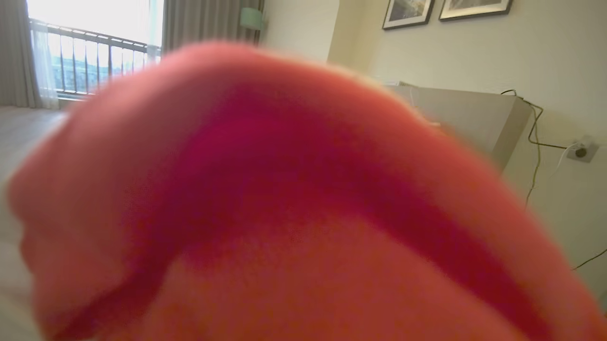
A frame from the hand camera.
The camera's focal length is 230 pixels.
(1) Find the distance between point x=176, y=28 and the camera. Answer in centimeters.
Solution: Point x=176, y=28 appears at a camera distance of 294.2 cm.
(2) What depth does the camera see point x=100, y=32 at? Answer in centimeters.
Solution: From the viewpoint of this photo, point x=100, y=32 is 261.4 cm away.
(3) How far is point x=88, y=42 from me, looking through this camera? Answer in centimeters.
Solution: In this image, the depth of point x=88, y=42 is roughly 258.5 cm.
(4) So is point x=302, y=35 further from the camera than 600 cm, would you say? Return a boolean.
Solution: False
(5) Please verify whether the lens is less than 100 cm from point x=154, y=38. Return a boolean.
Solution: False
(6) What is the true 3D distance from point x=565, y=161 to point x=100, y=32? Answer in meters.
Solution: From point x=565, y=161 to point x=100, y=32 it is 4.136 m.
